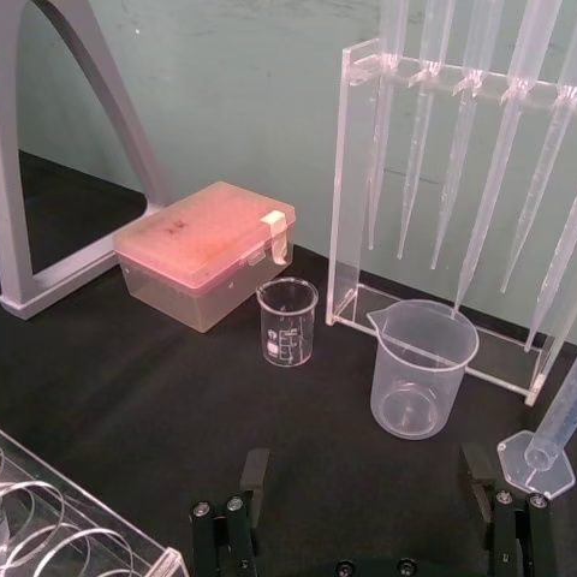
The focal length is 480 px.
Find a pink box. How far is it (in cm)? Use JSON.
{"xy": [197, 255], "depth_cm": 32.7}
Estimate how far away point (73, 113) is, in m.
0.911
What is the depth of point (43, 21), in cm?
81.6
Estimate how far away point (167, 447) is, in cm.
27.0
